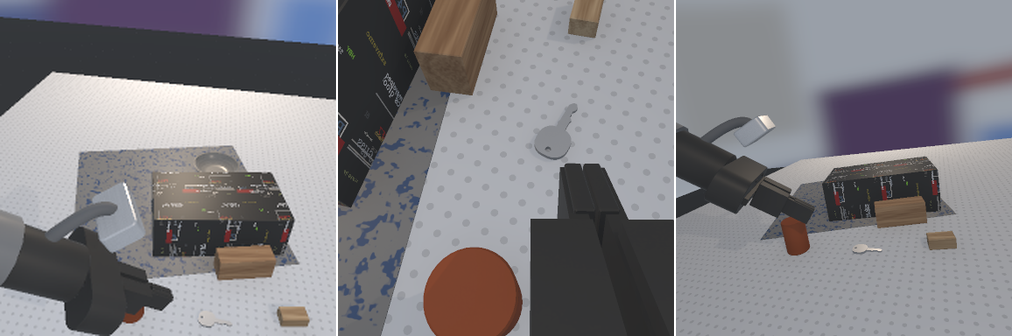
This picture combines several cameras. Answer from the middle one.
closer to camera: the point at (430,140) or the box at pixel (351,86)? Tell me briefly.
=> Should be the box at pixel (351,86).
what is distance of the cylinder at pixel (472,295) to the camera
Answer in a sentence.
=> The depth is 0.132 metres.
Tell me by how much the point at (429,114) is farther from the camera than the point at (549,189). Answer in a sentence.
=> I'd say 0.031 metres.
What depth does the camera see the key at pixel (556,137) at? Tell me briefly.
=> About 0.218 metres.
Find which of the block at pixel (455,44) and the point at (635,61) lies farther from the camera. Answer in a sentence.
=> The point at (635,61) is the farther one.
